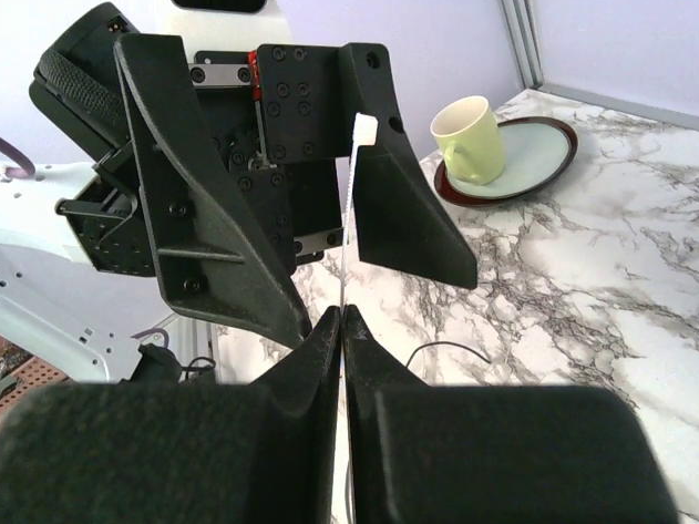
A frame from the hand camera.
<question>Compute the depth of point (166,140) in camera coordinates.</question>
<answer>137mm</answer>
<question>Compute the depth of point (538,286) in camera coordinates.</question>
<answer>484mm</answer>
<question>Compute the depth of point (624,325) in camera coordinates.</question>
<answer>406mm</answer>
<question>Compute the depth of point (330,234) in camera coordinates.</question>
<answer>219mm</answer>
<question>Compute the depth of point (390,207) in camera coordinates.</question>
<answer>180mm</answer>
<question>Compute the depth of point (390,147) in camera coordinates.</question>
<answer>176mm</answer>
